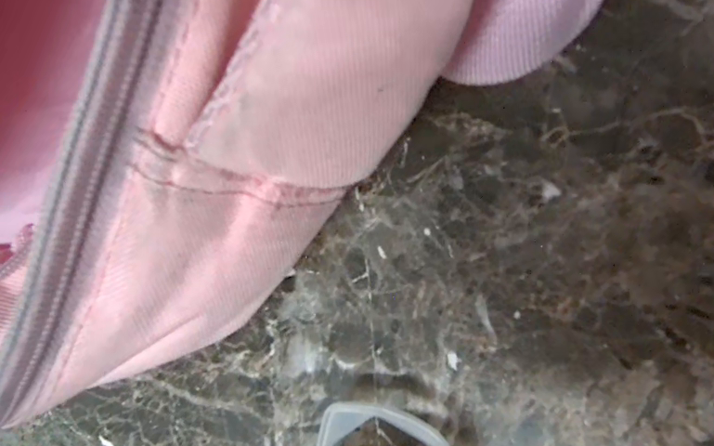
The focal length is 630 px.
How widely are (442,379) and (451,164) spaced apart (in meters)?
0.049

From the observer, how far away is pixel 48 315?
13.2 centimetres

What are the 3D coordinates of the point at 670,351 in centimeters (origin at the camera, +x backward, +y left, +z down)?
(-12.7, -6.7, 2.6)

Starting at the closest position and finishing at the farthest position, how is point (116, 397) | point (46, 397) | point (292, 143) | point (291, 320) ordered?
point (292, 143) → point (46, 397) → point (291, 320) → point (116, 397)

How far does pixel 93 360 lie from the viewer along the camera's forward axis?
144 millimetres

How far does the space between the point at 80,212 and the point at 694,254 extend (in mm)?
122

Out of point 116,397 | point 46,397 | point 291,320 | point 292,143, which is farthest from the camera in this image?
point 116,397

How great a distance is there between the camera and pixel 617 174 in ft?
0.430

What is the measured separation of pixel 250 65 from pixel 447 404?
0.291 ft

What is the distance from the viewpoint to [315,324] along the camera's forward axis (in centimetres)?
16.9

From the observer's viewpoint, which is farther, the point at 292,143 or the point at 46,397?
the point at 46,397

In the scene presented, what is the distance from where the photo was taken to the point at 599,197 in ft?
0.437

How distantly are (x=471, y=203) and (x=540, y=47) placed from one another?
38 mm

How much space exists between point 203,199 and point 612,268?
0.286ft

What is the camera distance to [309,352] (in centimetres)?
17.0

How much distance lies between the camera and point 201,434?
18.9 cm

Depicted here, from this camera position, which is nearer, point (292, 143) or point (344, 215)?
point (292, 143)

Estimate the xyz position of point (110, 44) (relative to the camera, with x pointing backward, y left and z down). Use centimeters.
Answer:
(-10.9, 4.0, -2.8)

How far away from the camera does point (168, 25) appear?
0.111 metres

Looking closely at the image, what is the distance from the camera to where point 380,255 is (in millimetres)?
159

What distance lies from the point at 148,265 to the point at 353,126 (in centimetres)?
4.9

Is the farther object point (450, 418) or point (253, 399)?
point (253, 399)

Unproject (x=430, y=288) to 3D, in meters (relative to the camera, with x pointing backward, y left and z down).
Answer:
(-0.153, -0.019, 0.015)
